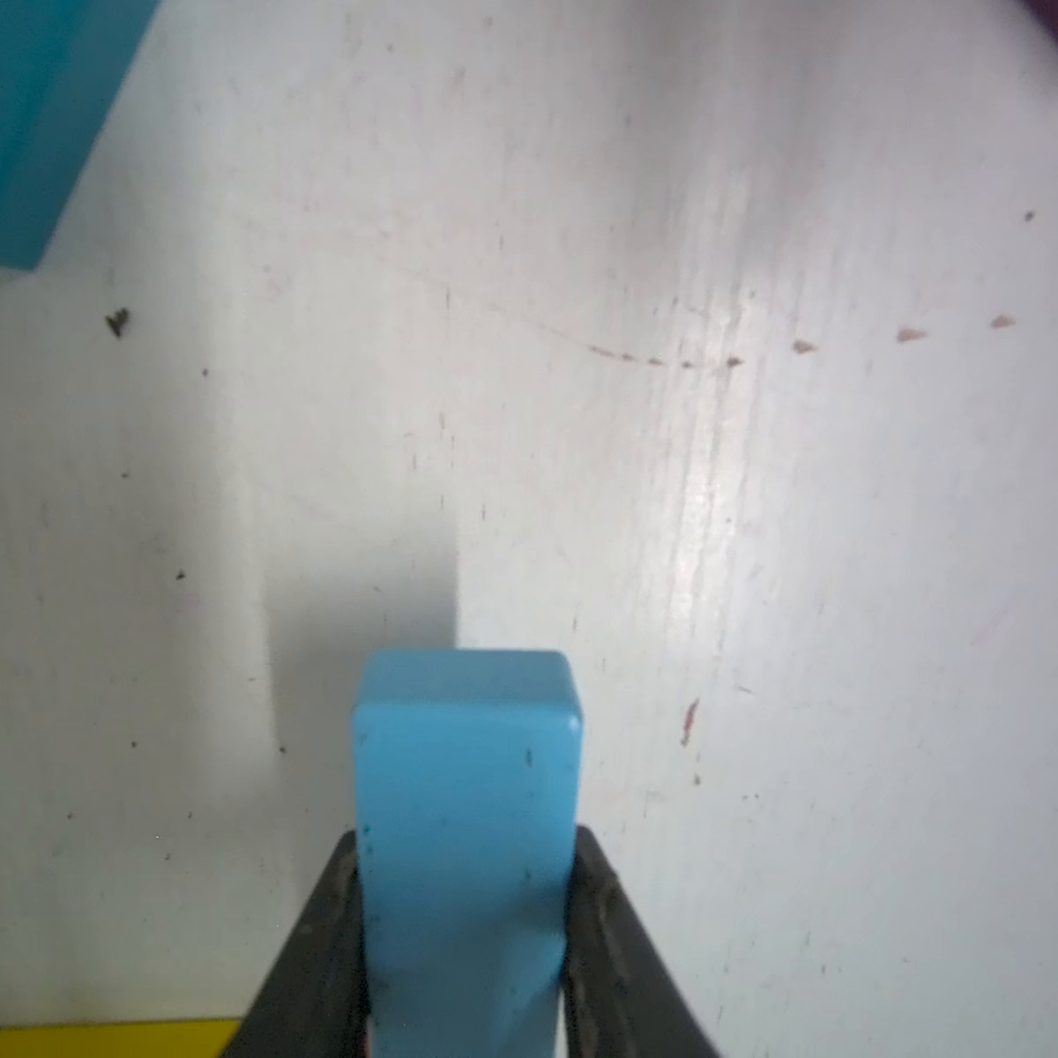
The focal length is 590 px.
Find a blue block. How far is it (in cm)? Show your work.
Location: (465, 725)
Edge pixels: (360, 854), (573, 854)
Apparent size = 573 - 360 = 213 px
Real size ≈ 2.8 cm
Depth = focal length · real size / apparent size = 590 · 2.8 / 213 = 7.8 cm
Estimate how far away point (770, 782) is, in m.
0.127
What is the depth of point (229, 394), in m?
0.101
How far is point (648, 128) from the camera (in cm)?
9.2
